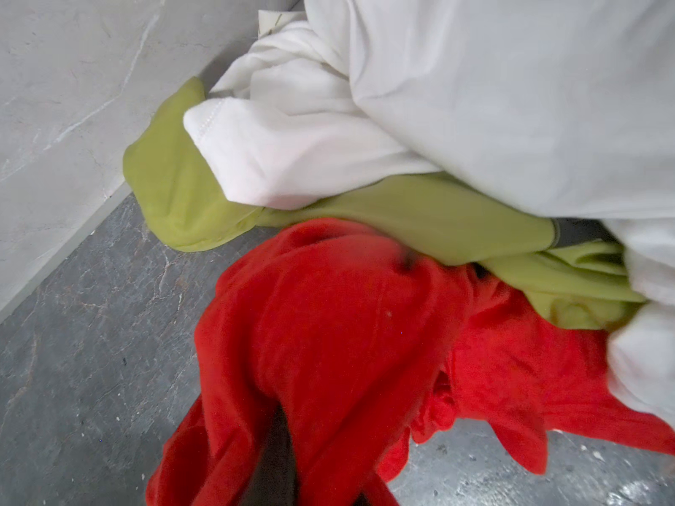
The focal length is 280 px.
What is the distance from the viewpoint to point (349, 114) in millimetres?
158

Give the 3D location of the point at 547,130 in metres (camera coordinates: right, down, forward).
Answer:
(0.084, -0.047, 0.126)

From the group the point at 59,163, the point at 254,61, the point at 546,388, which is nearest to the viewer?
the point at 546,388

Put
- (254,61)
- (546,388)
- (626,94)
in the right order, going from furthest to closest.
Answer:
(254,61) → (546,388) → (626,94)

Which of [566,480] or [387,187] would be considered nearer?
[387,187]

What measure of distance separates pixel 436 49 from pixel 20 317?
0.61 meters

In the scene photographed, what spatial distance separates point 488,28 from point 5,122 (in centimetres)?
38.4

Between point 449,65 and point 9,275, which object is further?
point 9,275

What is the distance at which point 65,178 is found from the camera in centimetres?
30.4

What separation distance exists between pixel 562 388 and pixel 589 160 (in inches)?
4.57

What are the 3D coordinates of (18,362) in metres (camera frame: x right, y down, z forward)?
(-0.485, 0.157, 0.381)

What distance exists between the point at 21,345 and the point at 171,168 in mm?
436

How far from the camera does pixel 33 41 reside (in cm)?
20.0

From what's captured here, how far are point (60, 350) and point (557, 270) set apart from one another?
0.54 meters

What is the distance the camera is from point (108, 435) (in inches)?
12.52

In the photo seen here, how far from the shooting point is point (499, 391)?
0.525 ft

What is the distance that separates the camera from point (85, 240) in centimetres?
34.9

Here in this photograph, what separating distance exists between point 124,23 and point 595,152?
1.102 ft

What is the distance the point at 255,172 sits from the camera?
15.4 cm

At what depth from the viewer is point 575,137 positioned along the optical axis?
0.403 ft

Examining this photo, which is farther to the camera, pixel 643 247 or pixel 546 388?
pixel 546 388

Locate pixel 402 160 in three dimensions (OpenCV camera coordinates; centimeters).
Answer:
(3.3, -4.5, 15.3)

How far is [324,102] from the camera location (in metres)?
0.17
